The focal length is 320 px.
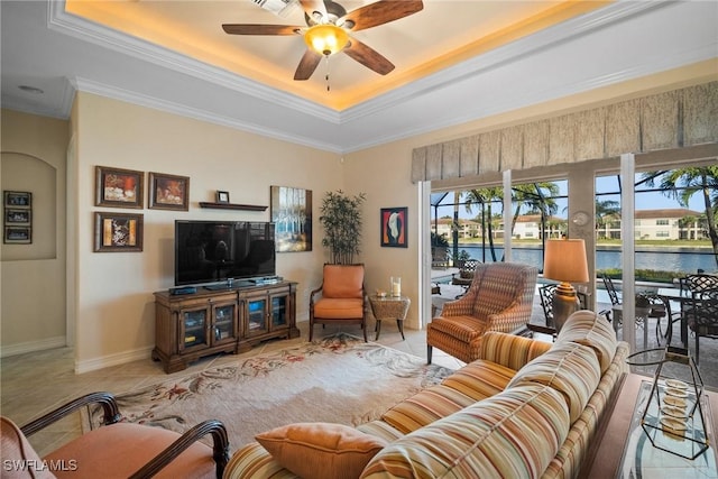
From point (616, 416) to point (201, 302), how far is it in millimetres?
3344

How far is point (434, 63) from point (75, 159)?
3.78 m

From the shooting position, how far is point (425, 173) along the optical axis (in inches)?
170

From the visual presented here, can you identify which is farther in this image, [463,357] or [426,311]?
[426,311]

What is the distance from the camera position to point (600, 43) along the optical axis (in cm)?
247

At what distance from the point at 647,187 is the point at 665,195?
6.1 inches

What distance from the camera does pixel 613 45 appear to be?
250 cm

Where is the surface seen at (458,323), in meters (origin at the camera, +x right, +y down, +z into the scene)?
(0.92, 0.78, 2.92)

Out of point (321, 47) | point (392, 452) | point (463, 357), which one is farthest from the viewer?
point (463, 357)

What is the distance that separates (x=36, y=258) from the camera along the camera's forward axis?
3.69 metres

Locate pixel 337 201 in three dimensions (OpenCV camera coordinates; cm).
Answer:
(-36, -62, 512)

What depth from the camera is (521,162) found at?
3.49m

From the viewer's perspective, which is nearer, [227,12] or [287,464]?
[287,464]

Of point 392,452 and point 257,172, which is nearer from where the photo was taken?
point 392,452

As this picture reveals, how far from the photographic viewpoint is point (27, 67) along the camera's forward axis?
281 centimetres

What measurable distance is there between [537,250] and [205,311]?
3766mm

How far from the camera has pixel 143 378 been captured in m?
2.96

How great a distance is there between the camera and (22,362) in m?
3.31

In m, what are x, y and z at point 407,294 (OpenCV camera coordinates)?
(0.71, 0.80, 4.61)

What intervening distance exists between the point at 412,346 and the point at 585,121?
2.98m

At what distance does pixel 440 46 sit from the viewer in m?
3.03

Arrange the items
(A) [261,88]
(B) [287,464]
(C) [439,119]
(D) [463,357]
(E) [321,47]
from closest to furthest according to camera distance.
1. (B) [287,464]
2. (E) [321,47]
3. (D) [463,357]
4. (A) [261,88]
5. (C) [439,119]

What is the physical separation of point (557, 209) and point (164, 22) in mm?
4251
